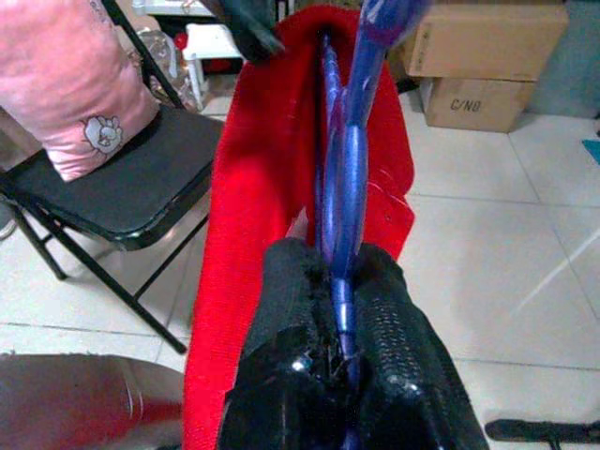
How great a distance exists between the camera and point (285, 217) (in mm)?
137

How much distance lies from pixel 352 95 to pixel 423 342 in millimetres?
44

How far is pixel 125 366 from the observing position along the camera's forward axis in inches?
14.97

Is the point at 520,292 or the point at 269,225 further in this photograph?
the point at 520,292

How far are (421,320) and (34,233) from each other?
1.062 meters

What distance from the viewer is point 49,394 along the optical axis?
27.8cm

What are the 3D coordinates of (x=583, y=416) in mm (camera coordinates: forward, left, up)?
(809, -600, -419)

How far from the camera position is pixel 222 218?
13.6cm

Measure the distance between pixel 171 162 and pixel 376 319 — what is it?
816 mm

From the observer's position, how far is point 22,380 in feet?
0.877

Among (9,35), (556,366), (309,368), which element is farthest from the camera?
(556,366)

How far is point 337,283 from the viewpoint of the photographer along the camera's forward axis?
7.6cm

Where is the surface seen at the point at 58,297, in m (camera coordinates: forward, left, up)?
(1.039, 0.675, -0.214)

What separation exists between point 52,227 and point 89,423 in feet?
1.876

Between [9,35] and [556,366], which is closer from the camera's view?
[9,35]

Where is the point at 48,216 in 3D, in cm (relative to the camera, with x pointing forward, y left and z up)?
(74.2, 50.3, 0.9)

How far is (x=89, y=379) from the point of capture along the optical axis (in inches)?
12.63

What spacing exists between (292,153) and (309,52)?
0.038 m

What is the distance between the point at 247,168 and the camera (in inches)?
5.45

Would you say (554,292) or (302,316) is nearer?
(302,316)

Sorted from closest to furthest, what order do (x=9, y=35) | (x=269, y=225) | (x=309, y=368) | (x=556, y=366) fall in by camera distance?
(x=309, y=368)
(x=269, y=225)
(x=9, y=35)
(x=556, y=366)

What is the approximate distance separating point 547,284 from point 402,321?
1156 millimetres

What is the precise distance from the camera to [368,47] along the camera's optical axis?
0.202 feet
